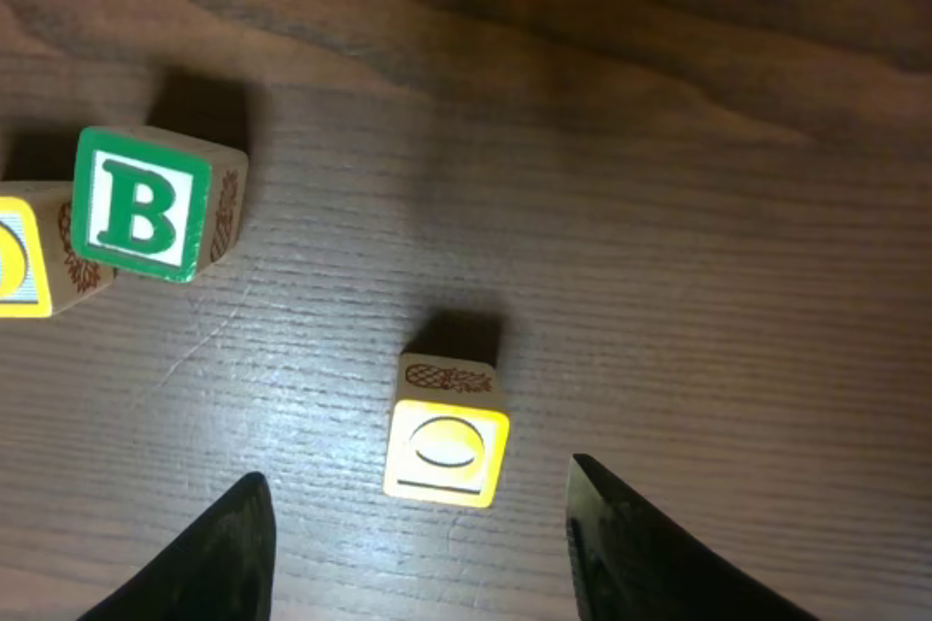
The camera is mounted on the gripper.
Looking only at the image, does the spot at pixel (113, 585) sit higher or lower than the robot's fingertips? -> Lower.
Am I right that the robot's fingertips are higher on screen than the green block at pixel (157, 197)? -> No.
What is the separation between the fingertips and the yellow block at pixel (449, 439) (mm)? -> Approx. 50 mm.
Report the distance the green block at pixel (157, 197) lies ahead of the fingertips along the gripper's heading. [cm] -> Approx. 5.3 cm.
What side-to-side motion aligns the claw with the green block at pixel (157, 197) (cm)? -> Left by 5.6 cm.
